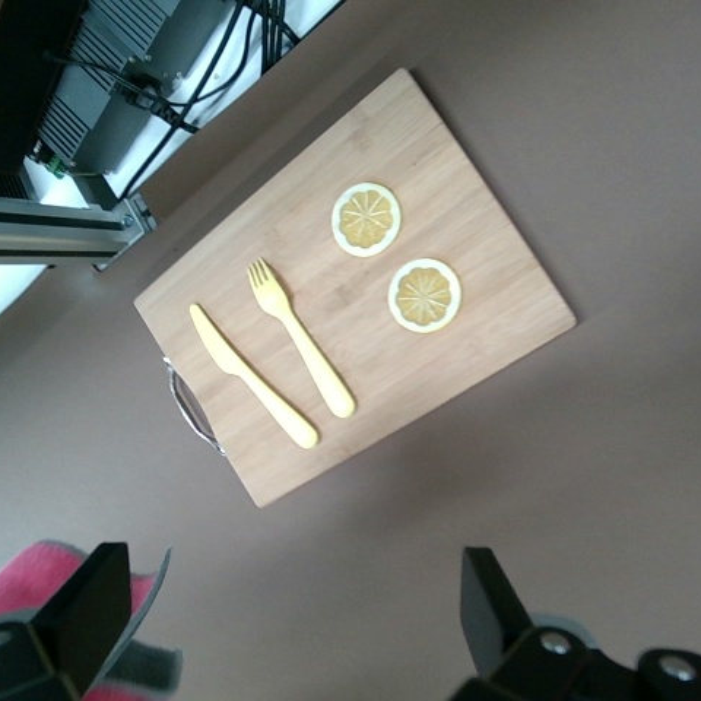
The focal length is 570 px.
With respect to the gripper tips, the lateral displacement of the small soft cloth seen at (x=138, y=672) is 58 mm left.
In the gripper frame, the vertical correction needed to align with the small soft cloth seen at (x=138, y=672) is 53 mm down.
The forward offset of the small soft cloth seen at (x=138, y=672) from the gripper's fingertips along the gripper's pointing direction is 24 mm.
